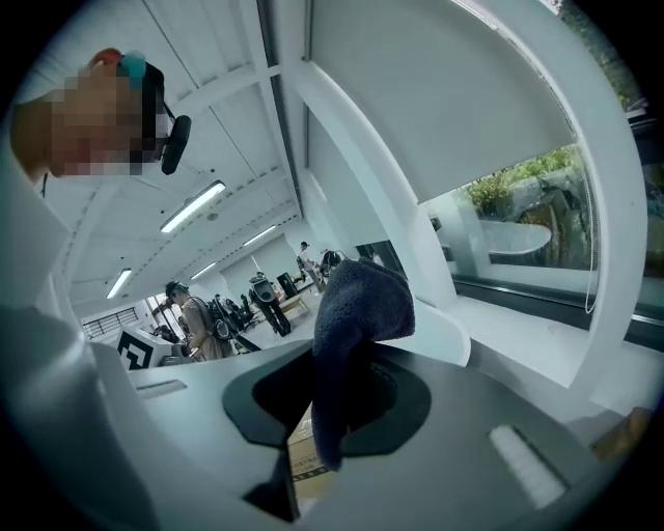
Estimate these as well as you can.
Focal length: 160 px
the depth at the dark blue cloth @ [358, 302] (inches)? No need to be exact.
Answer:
3 in
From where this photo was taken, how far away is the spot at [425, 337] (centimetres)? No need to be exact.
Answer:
99 cm
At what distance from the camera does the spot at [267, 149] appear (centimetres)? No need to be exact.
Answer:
193 cm
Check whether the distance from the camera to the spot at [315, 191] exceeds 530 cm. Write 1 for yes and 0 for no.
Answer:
0
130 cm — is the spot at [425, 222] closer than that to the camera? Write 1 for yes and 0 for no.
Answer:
1
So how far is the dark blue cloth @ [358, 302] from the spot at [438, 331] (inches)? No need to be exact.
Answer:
42 in
